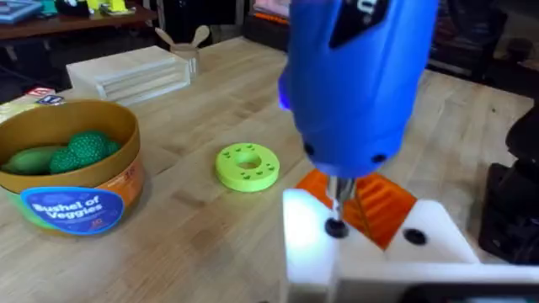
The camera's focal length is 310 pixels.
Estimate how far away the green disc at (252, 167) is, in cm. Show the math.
Physical size ≈ 8.5 cm
Endpoints: (216, 167), (279, 167)
Size in the image = 279 - 216 = 63 px
Depth = focal length · physical size / size in the image = 310 · 8.5 / 63 = 41.8 cm
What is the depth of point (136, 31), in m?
2.79
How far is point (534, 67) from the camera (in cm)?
165.9
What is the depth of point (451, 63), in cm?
159.0
